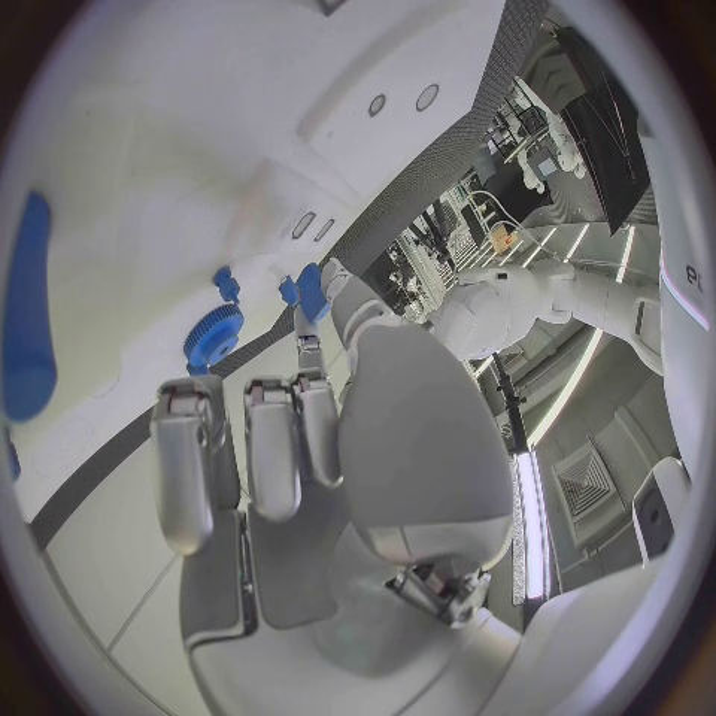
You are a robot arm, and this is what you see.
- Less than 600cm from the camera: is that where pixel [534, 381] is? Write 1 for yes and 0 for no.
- 1
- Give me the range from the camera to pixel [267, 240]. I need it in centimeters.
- 12.8cm, roughly.
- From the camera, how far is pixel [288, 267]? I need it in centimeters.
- Estimated at 19.6cm.
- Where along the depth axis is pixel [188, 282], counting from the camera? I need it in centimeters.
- Roughly 9.6cm.
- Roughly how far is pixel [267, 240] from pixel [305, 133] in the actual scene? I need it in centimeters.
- approx 6.8cm
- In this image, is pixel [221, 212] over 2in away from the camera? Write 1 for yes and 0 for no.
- 1
